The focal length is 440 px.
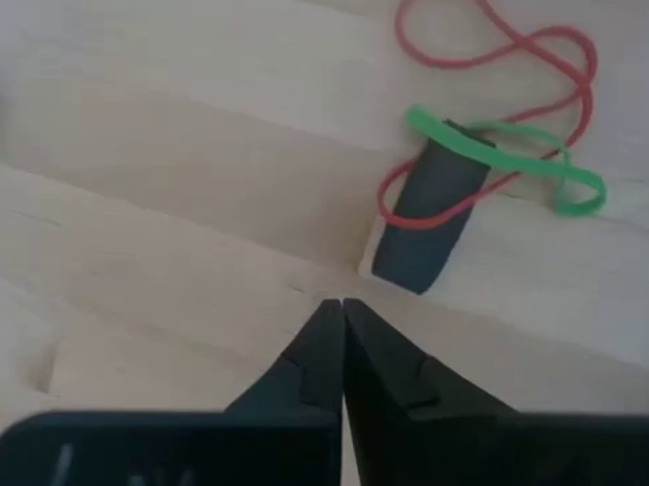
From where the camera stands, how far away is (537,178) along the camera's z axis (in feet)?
0.531

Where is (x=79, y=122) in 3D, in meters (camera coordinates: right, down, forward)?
(-0.102, -0.050, 0.175)

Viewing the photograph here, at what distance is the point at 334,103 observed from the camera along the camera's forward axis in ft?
0.543

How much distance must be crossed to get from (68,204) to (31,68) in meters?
0.059

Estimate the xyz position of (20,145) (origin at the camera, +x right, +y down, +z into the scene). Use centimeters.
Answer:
(-13.0, -4.2, 17.8)

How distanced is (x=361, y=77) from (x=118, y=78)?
9.8cm

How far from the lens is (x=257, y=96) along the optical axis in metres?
0.168

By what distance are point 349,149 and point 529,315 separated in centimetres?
9.1

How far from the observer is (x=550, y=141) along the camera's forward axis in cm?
15.5

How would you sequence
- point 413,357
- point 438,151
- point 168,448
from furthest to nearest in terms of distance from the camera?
point 438,151, point 413,357, point 168,448

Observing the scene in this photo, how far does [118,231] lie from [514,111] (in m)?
0.161

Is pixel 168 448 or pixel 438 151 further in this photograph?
pixel 438 151

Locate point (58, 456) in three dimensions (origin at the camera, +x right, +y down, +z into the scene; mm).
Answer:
(-21, 17, 33)

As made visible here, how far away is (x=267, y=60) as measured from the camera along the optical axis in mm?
166

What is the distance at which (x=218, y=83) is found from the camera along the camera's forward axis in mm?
168

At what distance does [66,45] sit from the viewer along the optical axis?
17.2cm

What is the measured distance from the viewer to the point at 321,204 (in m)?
0.170

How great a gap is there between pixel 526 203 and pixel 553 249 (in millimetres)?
20

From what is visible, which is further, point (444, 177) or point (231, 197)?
point (231, 197)

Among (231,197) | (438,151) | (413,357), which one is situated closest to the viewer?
(413,357)

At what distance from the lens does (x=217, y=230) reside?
0.574 feet

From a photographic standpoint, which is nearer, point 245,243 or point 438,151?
point 438,151

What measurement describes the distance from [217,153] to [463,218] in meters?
0.096
